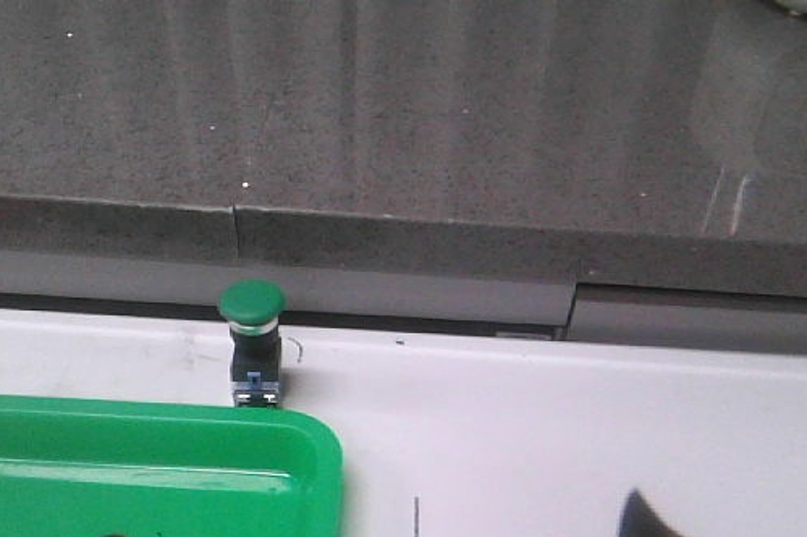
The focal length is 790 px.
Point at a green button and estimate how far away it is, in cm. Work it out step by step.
Location: (249, 303)
Edge pixels: (219, 303), (285, 303)
Size in pixels = 285 - 219 = 66 px
Actual size: about 3.7 cm
Distance = focal length * actual size / size in pixels = 790 * 3.7 / 66 = 44.3 cm
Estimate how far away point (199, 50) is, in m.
0.685
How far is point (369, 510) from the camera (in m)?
0.441
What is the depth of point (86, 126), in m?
0.571
